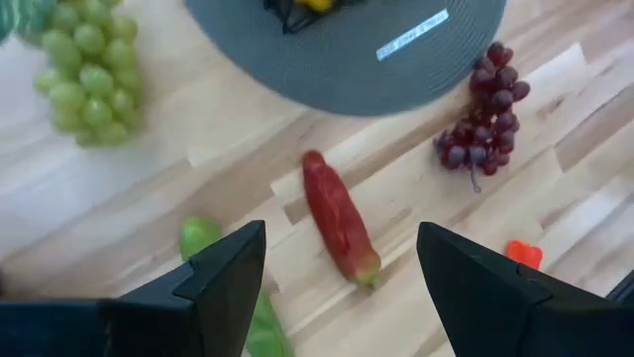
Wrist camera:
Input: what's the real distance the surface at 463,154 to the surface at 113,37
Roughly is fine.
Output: 303 mm
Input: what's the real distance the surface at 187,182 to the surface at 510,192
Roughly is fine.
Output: 349 mm
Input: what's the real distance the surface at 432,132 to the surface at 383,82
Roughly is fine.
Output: 74 mm
